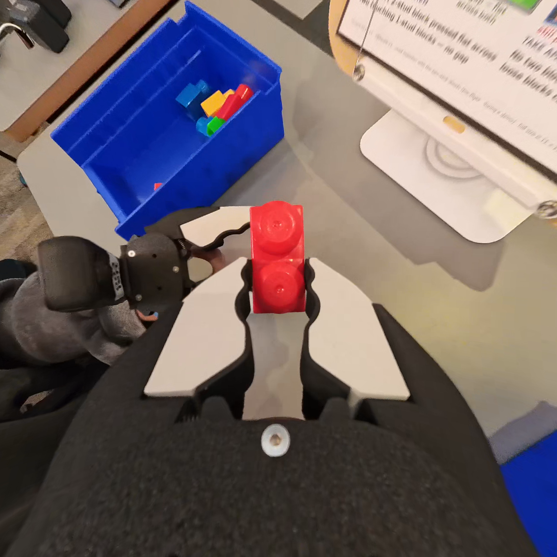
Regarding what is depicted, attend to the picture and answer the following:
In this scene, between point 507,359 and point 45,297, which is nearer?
point 45,297

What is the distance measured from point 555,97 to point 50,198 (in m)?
0.706

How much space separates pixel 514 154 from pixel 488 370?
0.222m

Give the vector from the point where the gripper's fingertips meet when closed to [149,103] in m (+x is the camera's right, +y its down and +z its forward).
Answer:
(-0.212, -0.278, 0.240)

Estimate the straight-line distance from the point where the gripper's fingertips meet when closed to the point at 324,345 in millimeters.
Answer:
77

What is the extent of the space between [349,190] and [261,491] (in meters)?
0.354

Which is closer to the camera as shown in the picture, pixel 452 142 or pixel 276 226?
pixel 276 226

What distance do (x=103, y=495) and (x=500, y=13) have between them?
11.67 inches

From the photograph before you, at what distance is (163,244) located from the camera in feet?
0.697

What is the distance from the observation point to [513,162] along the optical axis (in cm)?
17.1

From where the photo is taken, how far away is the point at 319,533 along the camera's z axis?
3.8cm

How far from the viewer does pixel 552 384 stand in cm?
24.8

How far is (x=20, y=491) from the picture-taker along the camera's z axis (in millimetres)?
255

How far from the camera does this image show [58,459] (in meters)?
0.049

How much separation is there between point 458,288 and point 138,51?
21.32 inches

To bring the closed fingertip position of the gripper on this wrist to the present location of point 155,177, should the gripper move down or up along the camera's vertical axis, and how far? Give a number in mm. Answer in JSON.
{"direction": "up", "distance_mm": 169}

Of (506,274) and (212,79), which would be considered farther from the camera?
(212,79)

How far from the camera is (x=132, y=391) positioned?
62 mm

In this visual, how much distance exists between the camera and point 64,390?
353 millimetres

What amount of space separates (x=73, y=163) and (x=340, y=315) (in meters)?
0.628

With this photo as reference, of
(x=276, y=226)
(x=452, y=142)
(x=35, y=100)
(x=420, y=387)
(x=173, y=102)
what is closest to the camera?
(x=420, y=387)

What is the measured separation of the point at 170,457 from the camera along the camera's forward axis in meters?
0.046

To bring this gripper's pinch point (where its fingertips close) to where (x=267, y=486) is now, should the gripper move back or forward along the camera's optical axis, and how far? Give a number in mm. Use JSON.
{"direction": "back", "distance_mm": 100}

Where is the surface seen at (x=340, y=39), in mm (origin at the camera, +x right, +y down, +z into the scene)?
(62, -238, 233)

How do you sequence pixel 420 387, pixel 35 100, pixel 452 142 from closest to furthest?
pixel 420 387 < pixel 452 142 < pixel 35 100

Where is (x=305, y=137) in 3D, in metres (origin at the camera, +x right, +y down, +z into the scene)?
(0.042, -0.222, 0.369)

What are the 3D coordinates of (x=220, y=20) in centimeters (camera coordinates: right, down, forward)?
(-11.2, -50.2, 45.5)
